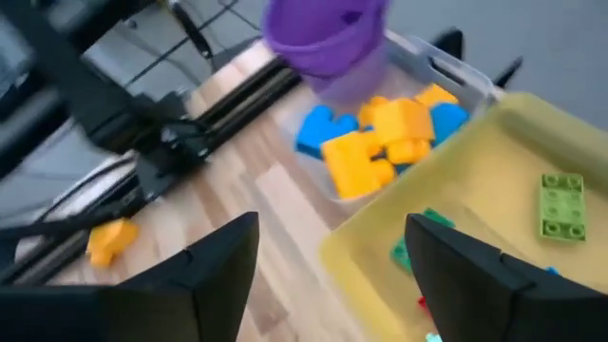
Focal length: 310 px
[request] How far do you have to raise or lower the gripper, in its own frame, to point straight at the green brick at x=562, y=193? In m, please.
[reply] The up/down offset of the green brick at x=562, y=193 from the tool axis, in the gripper's own frame, is 0.060 m down.
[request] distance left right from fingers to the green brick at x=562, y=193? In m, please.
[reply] The left/right gap between the gripper fingers and the green brick at x=562, y=193 measures 0.225 m to the right.
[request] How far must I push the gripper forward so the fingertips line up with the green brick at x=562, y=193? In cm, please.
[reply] For the fingertips to be even with the green brick at x=562, y=193, the arm must advance 15.9 cm.
